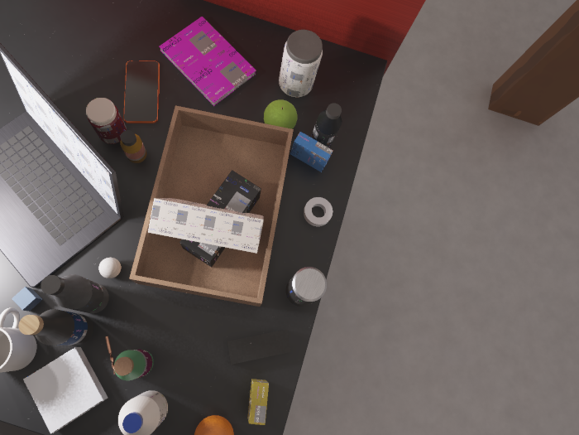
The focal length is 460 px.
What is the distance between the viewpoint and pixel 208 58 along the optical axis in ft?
3.573

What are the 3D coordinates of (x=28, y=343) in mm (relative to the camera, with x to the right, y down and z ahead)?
(-496, 239, 859)

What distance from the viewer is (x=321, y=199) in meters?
1.024

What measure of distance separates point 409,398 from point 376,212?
0.743 meters

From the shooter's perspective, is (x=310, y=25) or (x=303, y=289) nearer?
(x=303, y=289)

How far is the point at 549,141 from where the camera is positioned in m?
2.149

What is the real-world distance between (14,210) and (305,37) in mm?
713

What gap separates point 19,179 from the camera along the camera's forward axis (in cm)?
96.2

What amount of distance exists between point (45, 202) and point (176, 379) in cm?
46.0

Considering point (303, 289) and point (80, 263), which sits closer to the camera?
point (303, 289)

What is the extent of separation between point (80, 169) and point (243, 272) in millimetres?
407

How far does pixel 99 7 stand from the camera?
1.109 metres

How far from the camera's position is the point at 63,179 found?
97.5 centimetres

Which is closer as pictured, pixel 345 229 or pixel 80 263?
pixel 80 263

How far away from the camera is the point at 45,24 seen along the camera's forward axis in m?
1.080

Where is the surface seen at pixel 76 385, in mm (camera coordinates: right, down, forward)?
(-400, 316, 851)

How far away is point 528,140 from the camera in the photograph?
2.137 meters
